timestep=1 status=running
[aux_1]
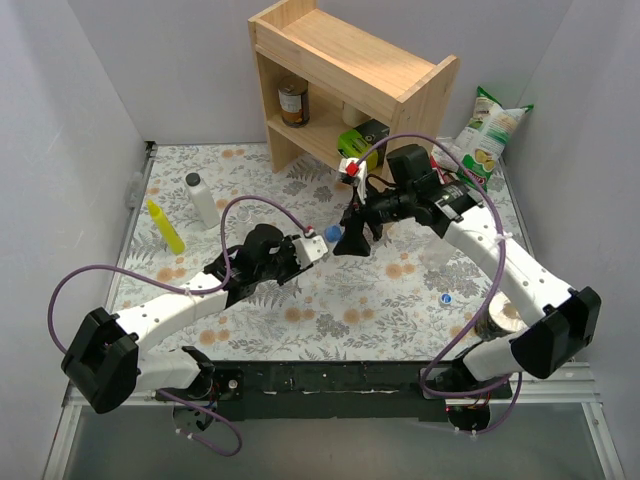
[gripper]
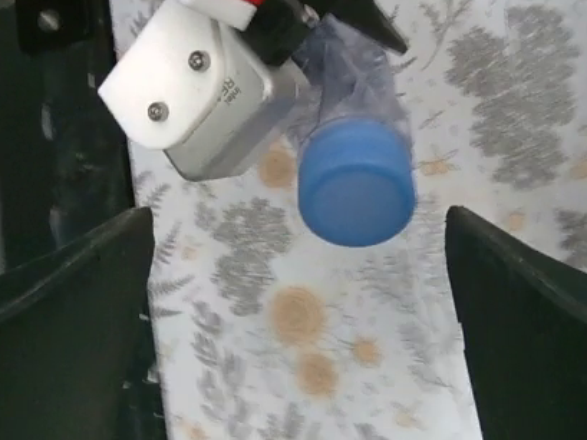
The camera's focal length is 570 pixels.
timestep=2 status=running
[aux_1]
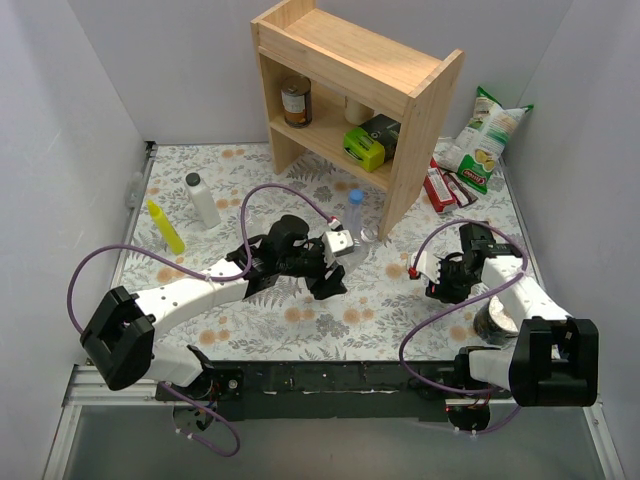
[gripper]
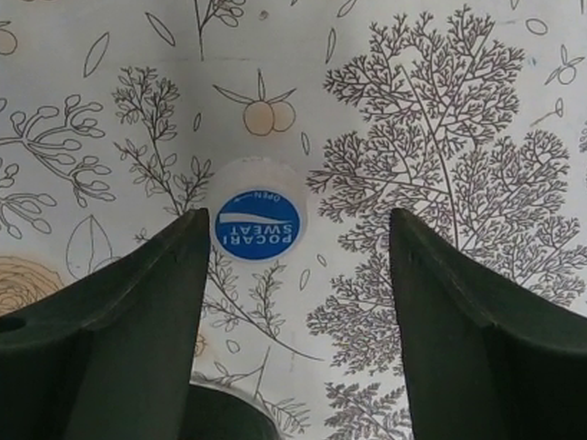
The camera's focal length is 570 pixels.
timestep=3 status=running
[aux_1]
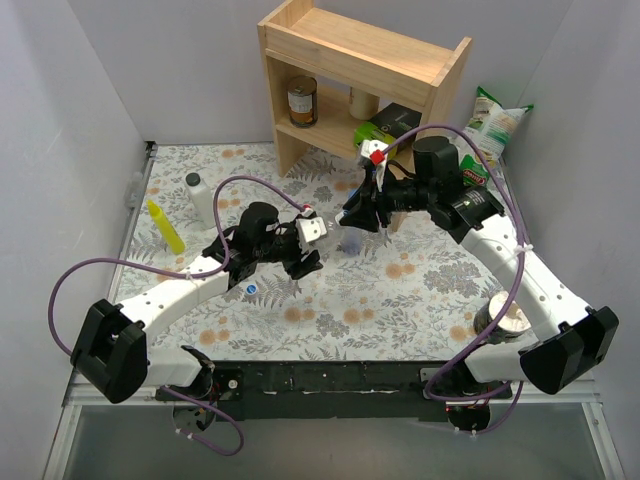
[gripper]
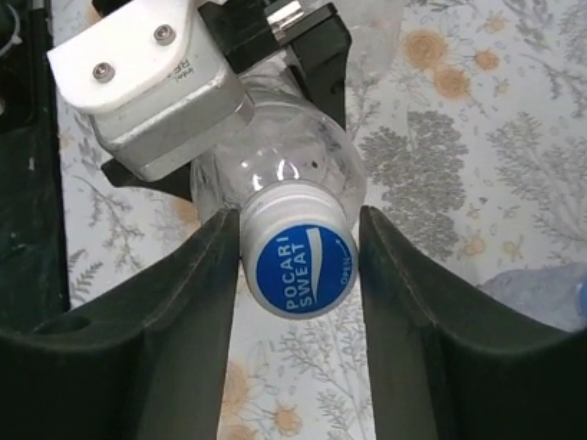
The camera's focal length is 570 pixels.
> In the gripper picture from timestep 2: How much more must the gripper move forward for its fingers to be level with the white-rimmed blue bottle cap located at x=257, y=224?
0.6 cm
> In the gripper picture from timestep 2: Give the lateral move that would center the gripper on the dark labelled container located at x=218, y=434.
2.8 cm to the left
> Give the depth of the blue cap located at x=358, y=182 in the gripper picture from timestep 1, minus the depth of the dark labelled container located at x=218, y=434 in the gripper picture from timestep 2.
-4.9 cm
